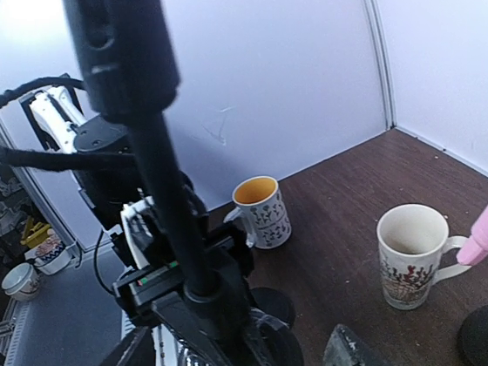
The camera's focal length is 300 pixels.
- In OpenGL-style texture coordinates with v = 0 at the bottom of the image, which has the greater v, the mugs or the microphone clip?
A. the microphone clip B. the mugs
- A
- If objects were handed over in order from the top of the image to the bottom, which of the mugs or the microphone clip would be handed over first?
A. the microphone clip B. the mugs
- A
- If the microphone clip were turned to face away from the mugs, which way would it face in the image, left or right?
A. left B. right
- A
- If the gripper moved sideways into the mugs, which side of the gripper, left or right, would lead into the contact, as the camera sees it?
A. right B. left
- A
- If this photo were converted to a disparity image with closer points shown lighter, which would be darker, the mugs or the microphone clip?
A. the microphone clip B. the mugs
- B
